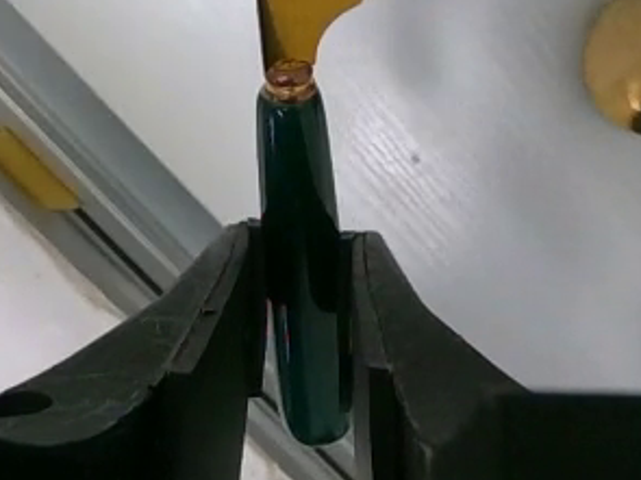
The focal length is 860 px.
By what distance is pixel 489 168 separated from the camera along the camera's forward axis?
0.234 m

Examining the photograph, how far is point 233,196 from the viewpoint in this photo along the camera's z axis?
0.832ft

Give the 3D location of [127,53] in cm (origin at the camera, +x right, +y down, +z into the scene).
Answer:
(-5.4, -5.2, 23.6)

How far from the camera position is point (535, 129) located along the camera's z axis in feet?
0.739

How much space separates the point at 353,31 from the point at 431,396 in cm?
15.7

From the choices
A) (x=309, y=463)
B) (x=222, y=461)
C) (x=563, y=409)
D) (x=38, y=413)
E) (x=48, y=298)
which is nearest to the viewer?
(x=563, y=409)

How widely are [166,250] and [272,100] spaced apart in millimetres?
150

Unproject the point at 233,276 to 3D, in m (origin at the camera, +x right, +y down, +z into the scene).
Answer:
(-0.012, 0.005, 0.118)

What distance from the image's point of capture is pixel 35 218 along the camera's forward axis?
26.8 centimetres

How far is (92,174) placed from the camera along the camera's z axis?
0.262m

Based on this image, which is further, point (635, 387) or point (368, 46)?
point (635, 387)

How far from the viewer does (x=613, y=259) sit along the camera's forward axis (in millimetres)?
242

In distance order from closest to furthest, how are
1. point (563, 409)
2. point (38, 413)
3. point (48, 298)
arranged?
point (563, 409)
point (38, 413)
point (48, 298)

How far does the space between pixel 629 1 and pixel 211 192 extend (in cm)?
12.8

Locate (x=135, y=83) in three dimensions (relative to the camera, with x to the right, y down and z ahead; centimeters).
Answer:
(-5.3, -4.5, 24.0)

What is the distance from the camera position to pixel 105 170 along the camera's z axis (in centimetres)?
26.0

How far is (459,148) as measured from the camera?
23.3 centimetres

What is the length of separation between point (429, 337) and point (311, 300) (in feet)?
0.170

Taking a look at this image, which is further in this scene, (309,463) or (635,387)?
(309,463)

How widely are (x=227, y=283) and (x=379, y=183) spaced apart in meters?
0.132

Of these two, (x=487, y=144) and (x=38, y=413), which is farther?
(x=487, y=144)

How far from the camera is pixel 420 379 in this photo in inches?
3.33
